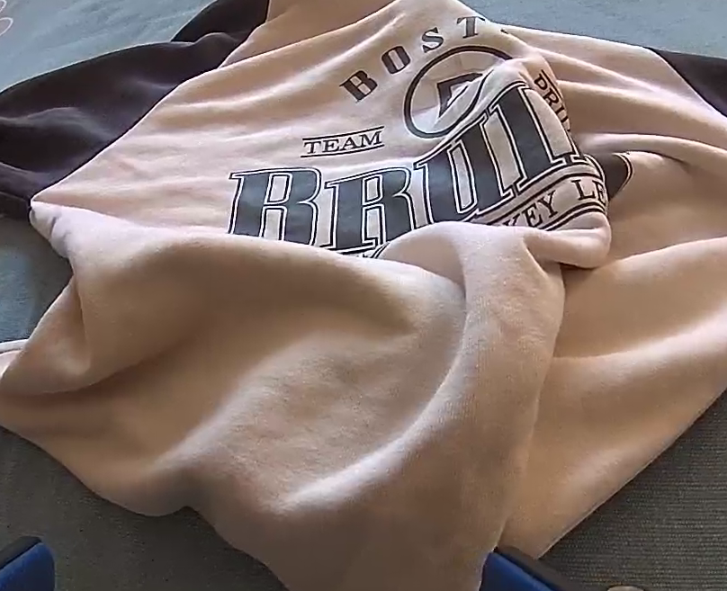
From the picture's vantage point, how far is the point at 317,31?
37.9cm

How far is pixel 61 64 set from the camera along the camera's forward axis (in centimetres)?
46.1

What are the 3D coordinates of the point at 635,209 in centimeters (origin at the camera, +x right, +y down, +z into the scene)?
(11.1, -3.7, 25.7)

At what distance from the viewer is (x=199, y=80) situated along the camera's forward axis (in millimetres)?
371

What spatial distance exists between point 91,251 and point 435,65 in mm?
193

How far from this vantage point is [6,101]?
413 millimetres

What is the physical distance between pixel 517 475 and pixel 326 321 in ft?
0.23

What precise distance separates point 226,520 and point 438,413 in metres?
0.07

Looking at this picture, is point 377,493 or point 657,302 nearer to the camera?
point 377,493

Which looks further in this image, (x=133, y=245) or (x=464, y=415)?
(x=133, y=245)

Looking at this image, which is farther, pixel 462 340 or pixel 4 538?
pixel 4 538

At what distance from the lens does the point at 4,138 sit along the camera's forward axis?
1.237 ft

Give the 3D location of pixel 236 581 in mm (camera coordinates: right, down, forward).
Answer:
(-40, 92, 200)

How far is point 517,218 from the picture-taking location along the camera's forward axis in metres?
0.24

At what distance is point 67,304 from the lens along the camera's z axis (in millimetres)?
224

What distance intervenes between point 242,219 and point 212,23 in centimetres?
19.1

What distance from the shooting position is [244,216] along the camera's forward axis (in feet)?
0.98

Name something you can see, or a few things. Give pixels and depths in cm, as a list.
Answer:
- cream sweatshirt [292,314]: 20.3 cm
